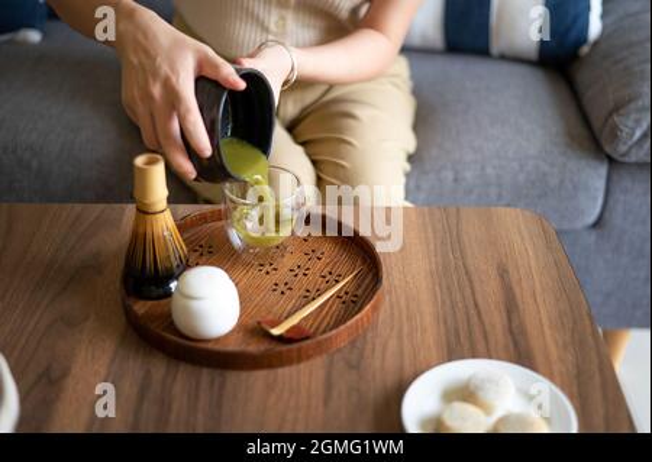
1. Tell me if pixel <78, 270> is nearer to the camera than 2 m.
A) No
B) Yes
B
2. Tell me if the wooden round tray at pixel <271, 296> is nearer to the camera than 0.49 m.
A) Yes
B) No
B
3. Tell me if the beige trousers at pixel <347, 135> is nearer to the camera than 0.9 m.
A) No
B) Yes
A
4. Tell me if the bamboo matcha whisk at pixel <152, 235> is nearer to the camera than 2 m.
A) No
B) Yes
B
